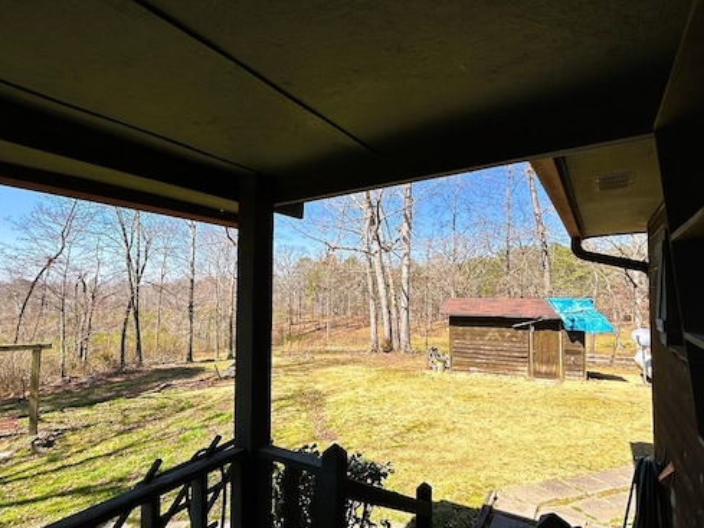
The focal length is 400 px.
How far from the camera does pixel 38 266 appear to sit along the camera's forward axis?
992 cm

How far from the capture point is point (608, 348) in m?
13.4

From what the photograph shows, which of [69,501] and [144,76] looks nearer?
[144,76]

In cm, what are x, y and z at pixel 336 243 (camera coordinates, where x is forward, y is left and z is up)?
(1454, 59, 69)

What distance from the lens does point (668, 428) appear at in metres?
2.94

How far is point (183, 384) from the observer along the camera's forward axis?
9564 mm

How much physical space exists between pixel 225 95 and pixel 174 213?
1.33 m

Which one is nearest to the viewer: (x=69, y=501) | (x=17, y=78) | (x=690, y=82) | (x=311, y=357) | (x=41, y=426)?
(x=690, y=82)

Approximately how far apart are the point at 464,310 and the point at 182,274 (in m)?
9.34

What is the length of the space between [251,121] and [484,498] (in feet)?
14.3

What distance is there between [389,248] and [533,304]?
5.69m

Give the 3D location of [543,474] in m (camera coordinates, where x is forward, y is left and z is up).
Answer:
(4.65, -2.31, -2.55)

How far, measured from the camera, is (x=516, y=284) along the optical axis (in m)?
16.0

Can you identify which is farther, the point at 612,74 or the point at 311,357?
the point at 311,357

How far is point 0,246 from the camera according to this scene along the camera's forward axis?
31.4 feet

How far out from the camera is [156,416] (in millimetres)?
7314

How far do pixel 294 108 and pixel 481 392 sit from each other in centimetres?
834

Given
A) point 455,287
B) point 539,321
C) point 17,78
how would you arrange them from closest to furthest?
point 17,78 → point 539,321 → point 455,287

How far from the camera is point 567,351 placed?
9333 mm

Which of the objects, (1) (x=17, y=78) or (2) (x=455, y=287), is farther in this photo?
(2) (x=455, y=287)

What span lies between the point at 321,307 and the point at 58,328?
11683mm

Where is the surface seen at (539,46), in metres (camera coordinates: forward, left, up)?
(1.07, -0.49, 0.56)

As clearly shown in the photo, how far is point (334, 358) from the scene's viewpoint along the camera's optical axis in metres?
12.9
